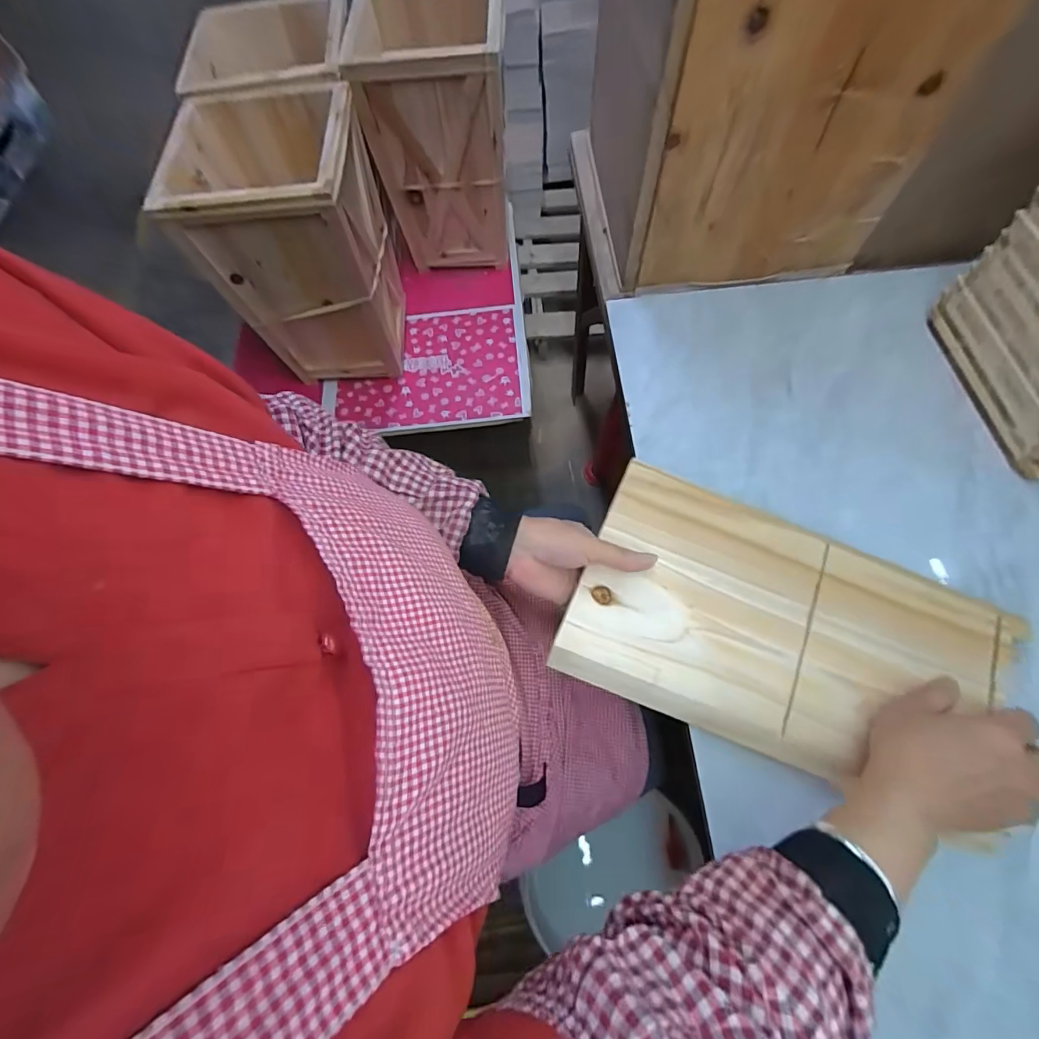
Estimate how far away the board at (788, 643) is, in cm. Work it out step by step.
Endpoints: (601, 528), (1003, 698)
Physical span ≈ 39.5 cm
Span in pixels = √((1003 - 601)² + (698 - 528)²) = 436 px
Focal length ≈ 460 px
Distance = focal length · physical span / span in pixels = 460 · 39.5 / 436 = 41.7 cm
